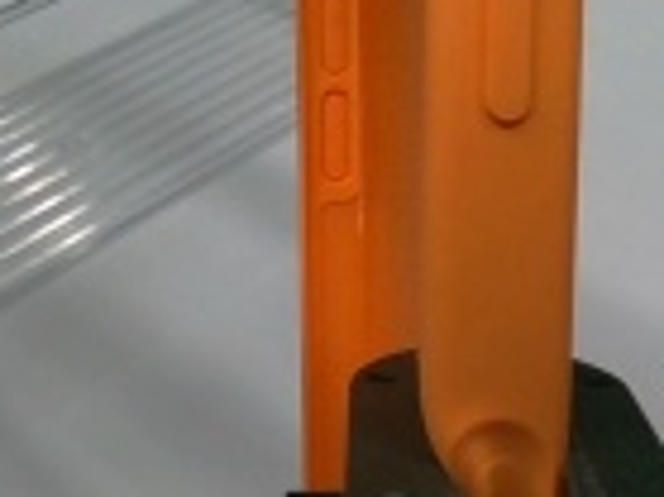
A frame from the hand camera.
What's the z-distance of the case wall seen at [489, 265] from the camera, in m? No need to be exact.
0.08

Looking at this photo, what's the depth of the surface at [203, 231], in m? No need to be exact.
0.30

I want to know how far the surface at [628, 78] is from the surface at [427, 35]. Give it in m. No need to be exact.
0.29

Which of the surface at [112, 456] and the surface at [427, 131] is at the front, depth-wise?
surface at [427, 131]

